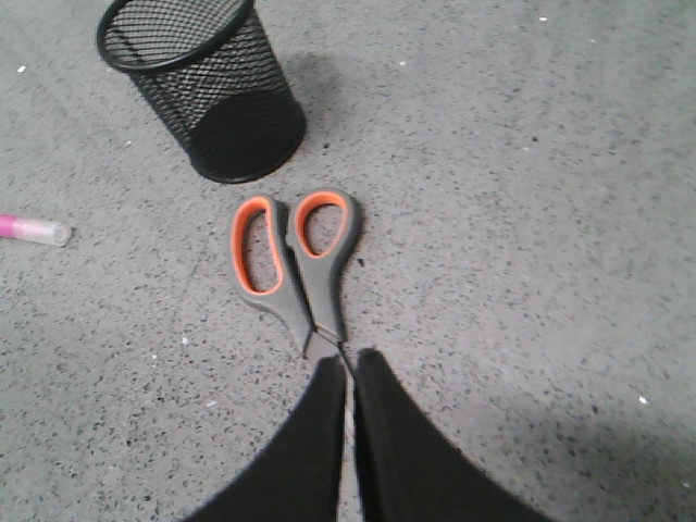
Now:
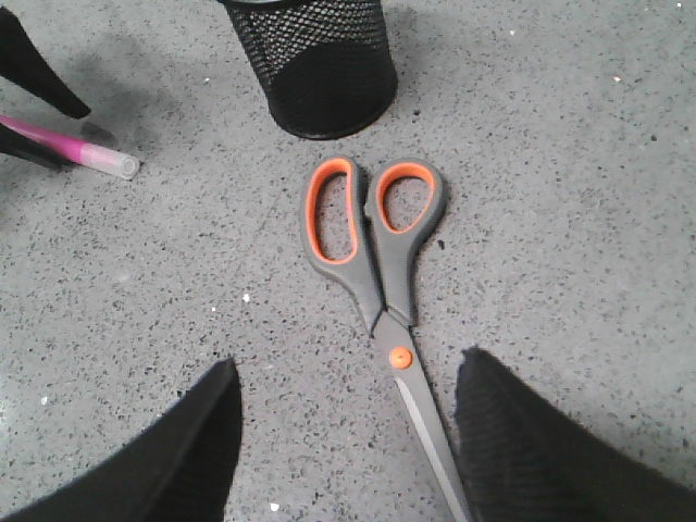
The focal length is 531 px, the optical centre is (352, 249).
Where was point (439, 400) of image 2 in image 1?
hidden
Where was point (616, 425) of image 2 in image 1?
[533, 403]
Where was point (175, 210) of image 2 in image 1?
[109, 268]
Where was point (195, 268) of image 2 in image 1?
[133, 320]
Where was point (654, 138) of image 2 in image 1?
[535, 139]
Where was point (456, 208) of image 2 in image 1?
[370, 227]
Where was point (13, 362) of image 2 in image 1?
out of view
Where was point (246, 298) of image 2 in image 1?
[184, 341]
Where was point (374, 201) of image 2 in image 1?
[294, 232]
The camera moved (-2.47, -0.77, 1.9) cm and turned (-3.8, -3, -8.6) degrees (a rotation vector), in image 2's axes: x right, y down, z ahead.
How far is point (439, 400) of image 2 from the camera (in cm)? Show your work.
Same point in image 1: hidden, so can't triangulate
Depth ≈ 23.1 cm
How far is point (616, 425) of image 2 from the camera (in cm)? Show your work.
Same point in image 1: (533, 403)
Lens distortion: small
With the camera's turn undone = (533, 403) rotated by (3.8, 3, 8.6) degrees = (538, 395)
Shift in x = 538 - 616 = -78 px
Pixels from centre = 538 - 352 = 186 px
Depth = (focal length · move right - pixels from centre · move ahead) / shift = (531 · (-2.47) - 186 · 1.9) / (-78) = (-1311.57 - 353.4) / (-78) = -1664.97 / (-78) = 21.3 cm
